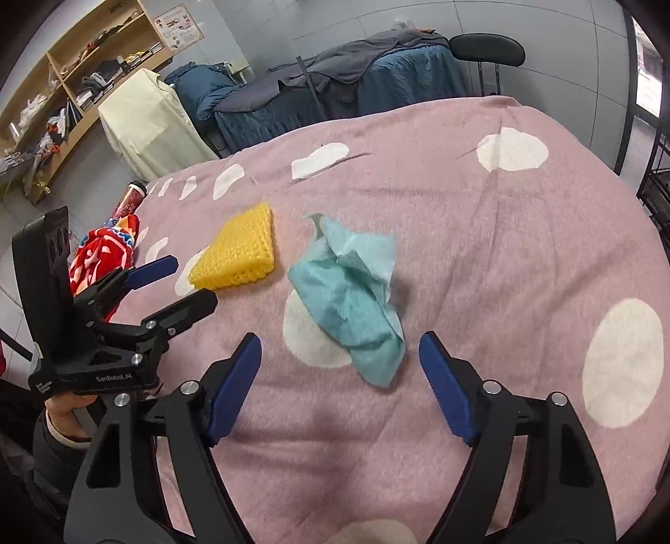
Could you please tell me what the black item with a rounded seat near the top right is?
A stool

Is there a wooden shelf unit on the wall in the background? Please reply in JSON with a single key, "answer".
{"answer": "yes"}

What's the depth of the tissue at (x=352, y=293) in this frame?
0.153 m

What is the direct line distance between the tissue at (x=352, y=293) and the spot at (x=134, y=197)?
0.921 m

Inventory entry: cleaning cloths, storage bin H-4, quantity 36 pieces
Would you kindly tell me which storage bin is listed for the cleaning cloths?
The cleaning cloths are listed in storage bin H-4.

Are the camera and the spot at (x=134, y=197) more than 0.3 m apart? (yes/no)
Yes

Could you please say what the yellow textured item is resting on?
The yellow textured item is on a pink cloth with white spots.

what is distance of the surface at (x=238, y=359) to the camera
0.089 m

